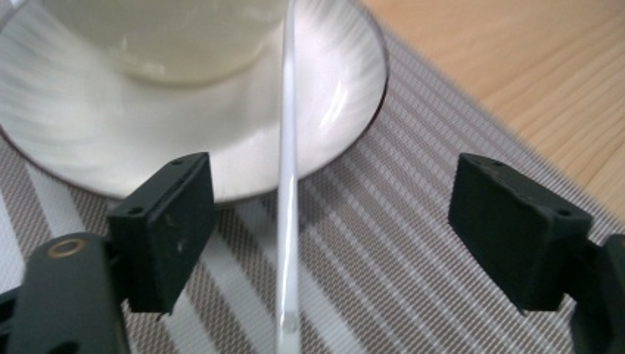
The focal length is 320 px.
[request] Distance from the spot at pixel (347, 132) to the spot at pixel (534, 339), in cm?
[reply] 11.8
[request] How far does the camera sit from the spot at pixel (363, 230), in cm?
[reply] 14.8
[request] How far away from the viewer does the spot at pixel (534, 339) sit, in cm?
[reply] 13.2
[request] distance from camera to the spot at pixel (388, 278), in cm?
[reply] 13.8
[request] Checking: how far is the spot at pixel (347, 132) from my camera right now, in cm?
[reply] 15.0
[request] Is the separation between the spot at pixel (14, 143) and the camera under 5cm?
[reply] no
